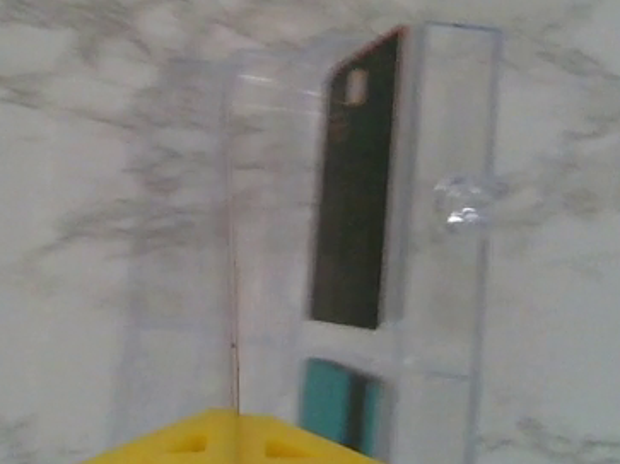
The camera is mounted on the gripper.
| the spot at (263, 139)-the teal card seen at (335, 398) closer to camera | teal card seen at (335, 398) |
| lens-to-dark card seen at (354, 185) distance (cm) | 20.4 |
| additional distance the spot at (586, 46) beyond the spot at (91, 113) (cm) | 4.8 |
| true distance the spot at (431, 191) to the teal card seen at (335, 398) (cm) | 6.6 |
